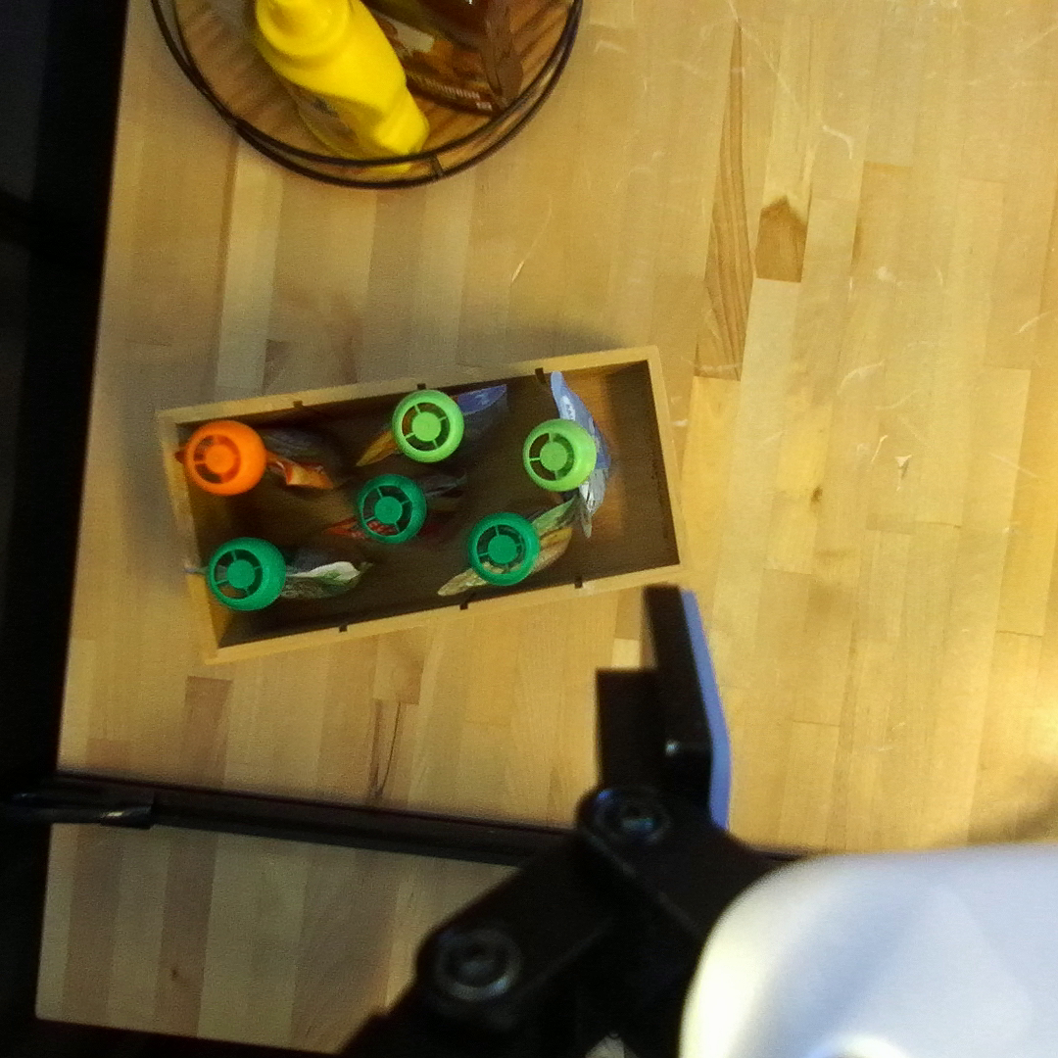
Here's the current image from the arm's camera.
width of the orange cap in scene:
0.03 m
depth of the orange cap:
0.45 m
